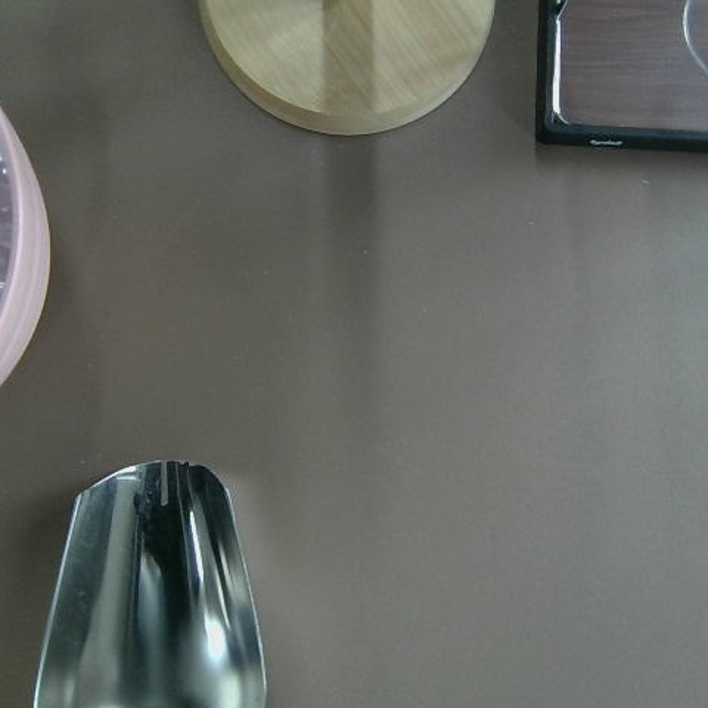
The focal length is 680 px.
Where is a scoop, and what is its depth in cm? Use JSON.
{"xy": [154, 618], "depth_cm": 30.2}
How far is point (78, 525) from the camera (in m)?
0.31
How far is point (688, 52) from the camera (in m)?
0.35
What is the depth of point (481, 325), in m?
0.34
